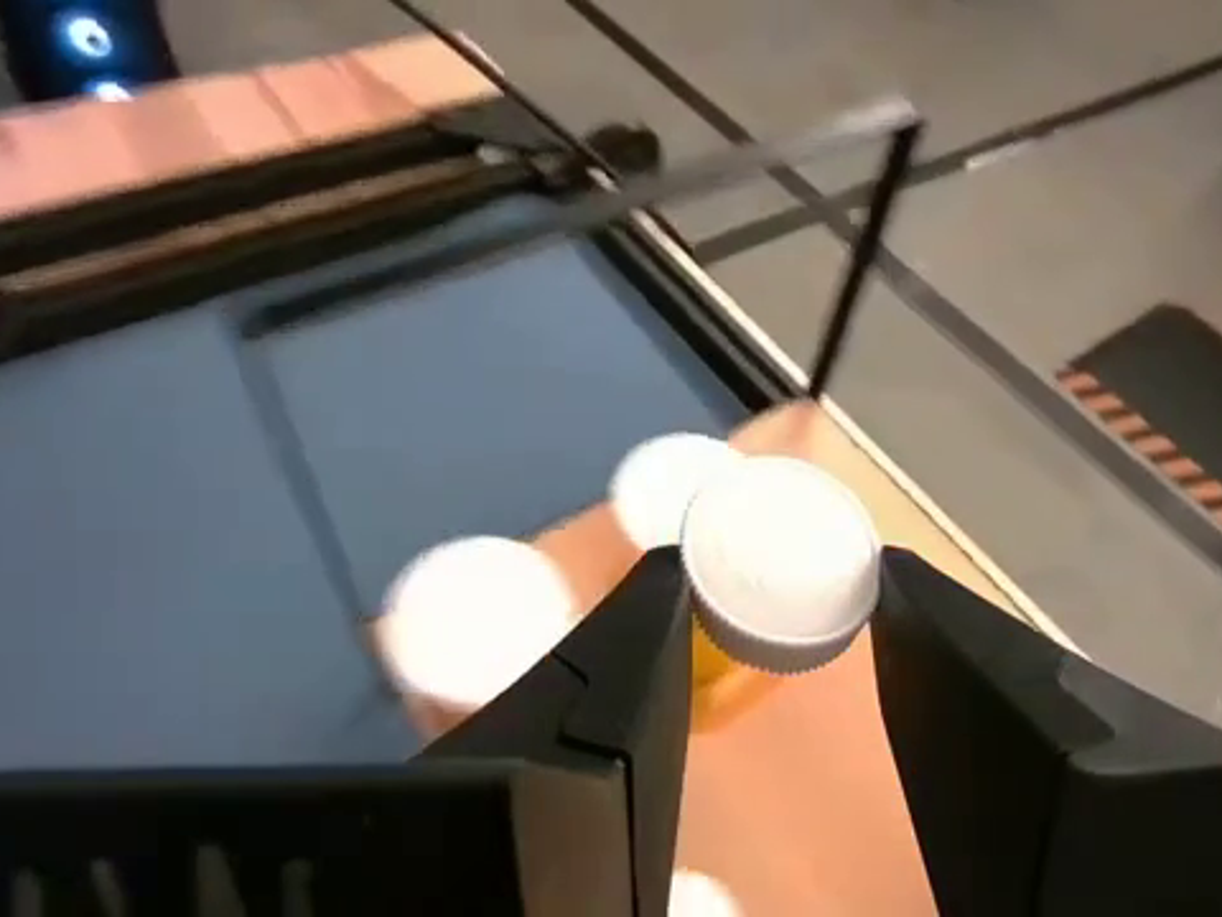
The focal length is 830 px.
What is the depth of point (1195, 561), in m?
1.494
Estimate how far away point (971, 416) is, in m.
1.632
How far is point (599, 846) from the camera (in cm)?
5.0
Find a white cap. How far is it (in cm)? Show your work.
Pixel: (782, 546)
Edge pixels: (781, 457), (781, 671)
Size in pixels = 671 - 457 = 214 px
Physical size ~ 2.6 cm
Distance = focal length * physical size / size in pixels = 830 * 2.6 / 214 = 10.1 cm
